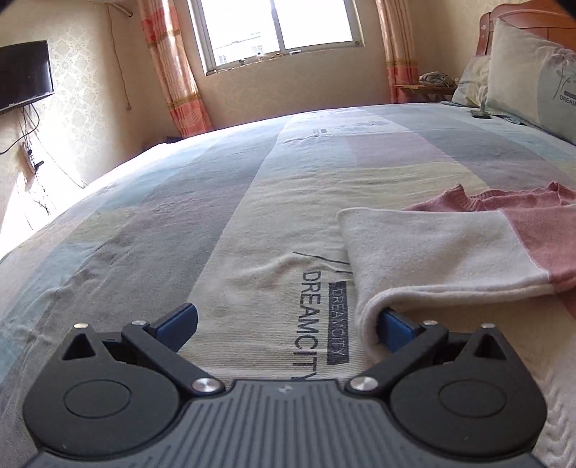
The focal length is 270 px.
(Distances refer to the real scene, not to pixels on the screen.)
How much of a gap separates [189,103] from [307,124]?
1689 millimetres

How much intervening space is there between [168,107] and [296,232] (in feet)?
7.660

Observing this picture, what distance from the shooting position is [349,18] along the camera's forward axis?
1674 millimetres

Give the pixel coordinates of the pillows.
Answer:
[532, 75]

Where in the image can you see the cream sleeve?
(424, 252)

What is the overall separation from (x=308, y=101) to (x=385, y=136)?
1.791 m

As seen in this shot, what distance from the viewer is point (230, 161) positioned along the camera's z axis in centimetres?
56.9

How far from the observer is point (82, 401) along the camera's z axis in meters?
0.042

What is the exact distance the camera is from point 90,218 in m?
0.457

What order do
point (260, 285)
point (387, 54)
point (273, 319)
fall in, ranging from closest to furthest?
point (273, 319)
point (260, 285)
point (387, 54)

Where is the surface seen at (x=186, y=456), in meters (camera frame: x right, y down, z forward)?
(-0.019, 0.041, 0.037)

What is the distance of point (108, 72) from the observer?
5.192 feet

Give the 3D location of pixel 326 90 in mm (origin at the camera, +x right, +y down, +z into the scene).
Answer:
(351, -1317, 2030)

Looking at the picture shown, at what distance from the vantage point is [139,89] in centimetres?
193.8

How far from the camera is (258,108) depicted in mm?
2162

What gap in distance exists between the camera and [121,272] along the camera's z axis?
0.270 metres

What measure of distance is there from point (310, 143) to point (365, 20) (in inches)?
81.17

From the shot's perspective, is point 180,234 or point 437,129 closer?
point 180,234

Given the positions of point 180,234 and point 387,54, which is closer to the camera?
point 180,234
